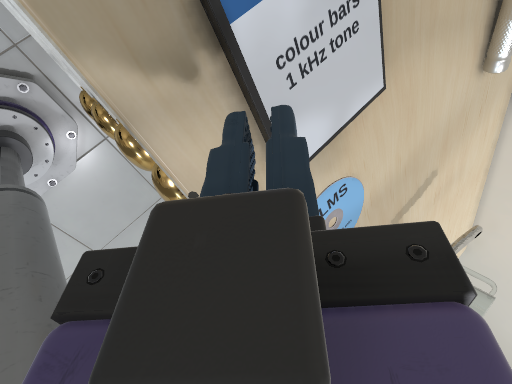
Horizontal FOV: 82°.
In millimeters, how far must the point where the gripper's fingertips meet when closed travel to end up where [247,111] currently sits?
64

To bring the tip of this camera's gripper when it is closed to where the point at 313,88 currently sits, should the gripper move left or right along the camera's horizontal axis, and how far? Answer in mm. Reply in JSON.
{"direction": "right", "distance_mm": 40}

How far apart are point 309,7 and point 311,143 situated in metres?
0.099

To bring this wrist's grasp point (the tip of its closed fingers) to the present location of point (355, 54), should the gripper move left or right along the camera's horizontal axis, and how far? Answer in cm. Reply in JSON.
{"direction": "right", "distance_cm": 7.6}

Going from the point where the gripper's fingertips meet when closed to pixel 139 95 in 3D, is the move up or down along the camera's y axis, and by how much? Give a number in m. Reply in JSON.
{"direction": "up", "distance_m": 0.022}

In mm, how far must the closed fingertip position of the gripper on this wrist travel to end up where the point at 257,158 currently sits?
84

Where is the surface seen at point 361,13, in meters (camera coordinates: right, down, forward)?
(0.079, -0.133, 0.220)

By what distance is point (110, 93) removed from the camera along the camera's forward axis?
15.4cm

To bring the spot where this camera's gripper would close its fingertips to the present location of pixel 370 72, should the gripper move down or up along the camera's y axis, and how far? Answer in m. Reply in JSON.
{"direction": "up", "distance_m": 0.073}

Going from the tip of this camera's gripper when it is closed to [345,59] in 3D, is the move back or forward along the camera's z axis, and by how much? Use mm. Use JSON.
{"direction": "forward", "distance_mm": 76}

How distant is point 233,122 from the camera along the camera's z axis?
0.138m

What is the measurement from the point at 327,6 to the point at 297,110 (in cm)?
7.0

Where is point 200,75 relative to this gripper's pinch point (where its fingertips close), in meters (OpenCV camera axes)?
(-0.037, -0.039, 0.025)

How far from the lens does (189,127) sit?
0.190 metres

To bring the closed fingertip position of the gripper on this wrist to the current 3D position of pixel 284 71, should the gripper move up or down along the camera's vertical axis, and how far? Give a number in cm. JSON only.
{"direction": "up", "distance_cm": 5.0}

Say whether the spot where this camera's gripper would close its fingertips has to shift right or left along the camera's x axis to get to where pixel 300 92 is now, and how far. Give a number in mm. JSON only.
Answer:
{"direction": "right", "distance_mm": 29}

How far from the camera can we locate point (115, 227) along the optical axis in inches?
46.22

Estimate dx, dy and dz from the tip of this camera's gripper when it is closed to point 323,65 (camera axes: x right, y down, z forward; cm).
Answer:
(4.7, -6.2, 6.4)

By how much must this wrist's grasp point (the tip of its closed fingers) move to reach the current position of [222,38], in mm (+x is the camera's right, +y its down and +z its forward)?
(-22, -55, 12)

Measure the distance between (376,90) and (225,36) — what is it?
170 mm
